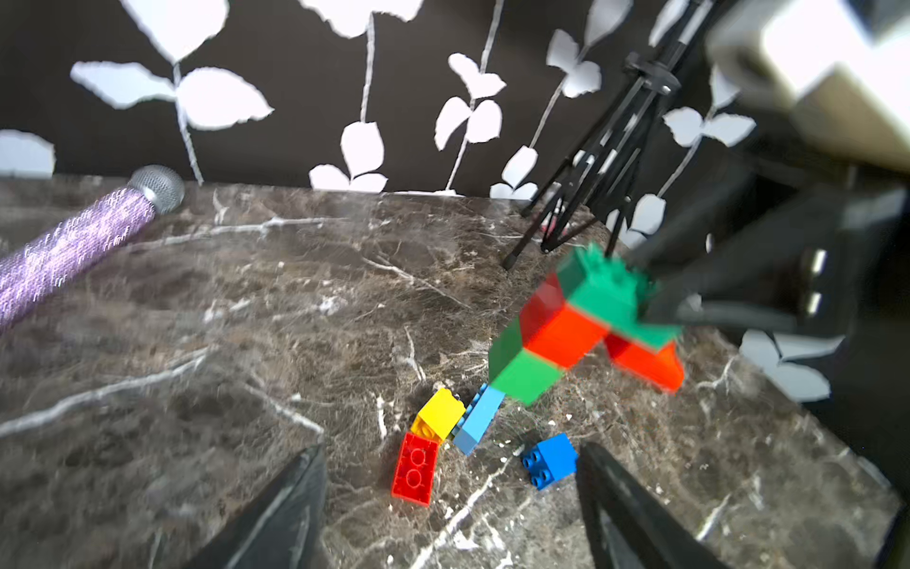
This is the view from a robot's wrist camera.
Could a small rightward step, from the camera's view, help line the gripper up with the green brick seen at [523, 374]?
Yes.
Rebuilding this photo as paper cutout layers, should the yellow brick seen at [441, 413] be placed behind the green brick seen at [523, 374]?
Yes.
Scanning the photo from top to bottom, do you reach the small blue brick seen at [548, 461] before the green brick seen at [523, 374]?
No.
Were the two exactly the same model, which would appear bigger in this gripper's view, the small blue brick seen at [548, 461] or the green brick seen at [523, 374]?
The green brick.
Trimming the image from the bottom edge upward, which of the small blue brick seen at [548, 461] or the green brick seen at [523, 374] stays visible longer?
The green brick.
